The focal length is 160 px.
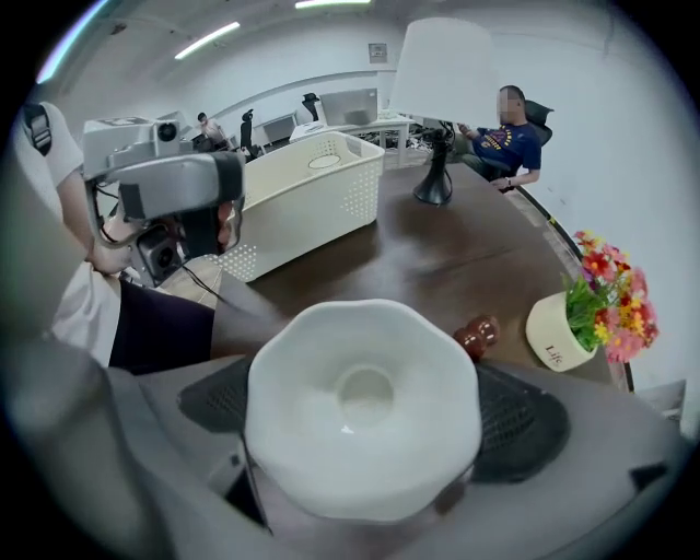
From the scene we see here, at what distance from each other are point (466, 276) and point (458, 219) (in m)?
0.15

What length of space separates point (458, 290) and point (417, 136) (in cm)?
379.1

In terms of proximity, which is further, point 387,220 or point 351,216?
point 387,220

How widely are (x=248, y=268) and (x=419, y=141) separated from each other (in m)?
3.54

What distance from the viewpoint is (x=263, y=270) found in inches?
11.39

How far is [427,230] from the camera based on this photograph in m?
0.32

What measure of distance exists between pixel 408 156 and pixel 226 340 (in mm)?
2904

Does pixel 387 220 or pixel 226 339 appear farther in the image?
pixel 387 220

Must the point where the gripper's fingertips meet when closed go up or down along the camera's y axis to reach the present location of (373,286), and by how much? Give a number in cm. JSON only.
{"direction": "up", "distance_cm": 4.0}

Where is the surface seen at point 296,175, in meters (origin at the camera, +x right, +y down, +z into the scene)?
(-0.162, -0.271, 0.377)

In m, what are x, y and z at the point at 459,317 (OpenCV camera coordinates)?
(0.157, 0.061, 0.227)

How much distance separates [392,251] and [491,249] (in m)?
0.21

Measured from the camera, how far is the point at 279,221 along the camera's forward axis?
0.23 metres

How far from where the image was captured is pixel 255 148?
110.09 inches

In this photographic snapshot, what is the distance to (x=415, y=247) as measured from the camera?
0.985 feet

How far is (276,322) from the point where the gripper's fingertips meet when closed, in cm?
20.1

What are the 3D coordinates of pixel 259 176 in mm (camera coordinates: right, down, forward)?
(-248, -255, 337)

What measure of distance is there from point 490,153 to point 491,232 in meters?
1.08

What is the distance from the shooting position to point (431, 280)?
0.865ft

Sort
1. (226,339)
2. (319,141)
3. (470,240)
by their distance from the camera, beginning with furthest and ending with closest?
(319,141) → (470,240) → (226,339)

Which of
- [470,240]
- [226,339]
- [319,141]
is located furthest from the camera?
[319,141]

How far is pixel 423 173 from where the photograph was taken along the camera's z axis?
1.435ft

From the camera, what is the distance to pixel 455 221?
0.33 m

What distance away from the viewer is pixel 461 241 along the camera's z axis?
298 millimetres

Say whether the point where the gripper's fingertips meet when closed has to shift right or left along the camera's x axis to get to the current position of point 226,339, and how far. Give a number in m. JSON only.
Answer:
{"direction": "left", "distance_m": 0.237}

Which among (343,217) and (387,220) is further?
(387,220)

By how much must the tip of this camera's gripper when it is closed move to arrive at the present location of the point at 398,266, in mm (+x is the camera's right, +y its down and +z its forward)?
(78, -74, 178)
